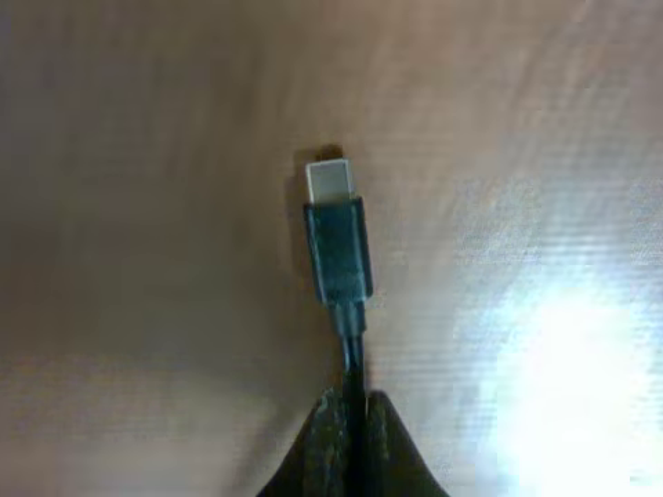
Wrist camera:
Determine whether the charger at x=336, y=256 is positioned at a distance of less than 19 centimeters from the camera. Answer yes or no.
yes
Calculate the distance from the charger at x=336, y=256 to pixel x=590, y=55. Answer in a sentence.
A straight line from the charger at x=336, y=256 to pixel x=590, y=55 would be 55 millimeters long.
